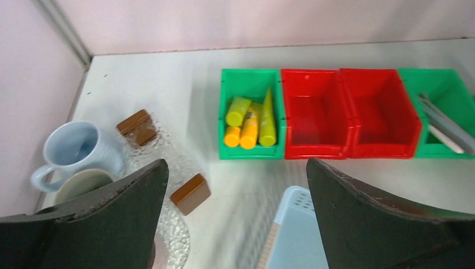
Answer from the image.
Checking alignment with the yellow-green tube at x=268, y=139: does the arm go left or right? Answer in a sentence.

Horizontally, the yellow-green tube at x=268, y=139 is offset from the gripper to the right.

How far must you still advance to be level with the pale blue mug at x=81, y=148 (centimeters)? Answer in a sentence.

The along-axis distance from the fingertips to the pale blue mug at x=81, y=148 works out to 20.1 centimeters.

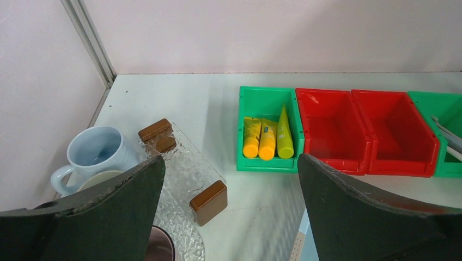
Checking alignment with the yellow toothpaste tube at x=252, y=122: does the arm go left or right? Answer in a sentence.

Horizontally, the yellow toothpaste tube at x=252, y=122 is offset from the gripper to the right.

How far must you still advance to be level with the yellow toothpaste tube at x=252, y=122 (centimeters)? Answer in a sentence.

The along-axis distance from the fingertips to the yellow toothpaste tube at x=252, y=122 works out to 26.8 centimeters.

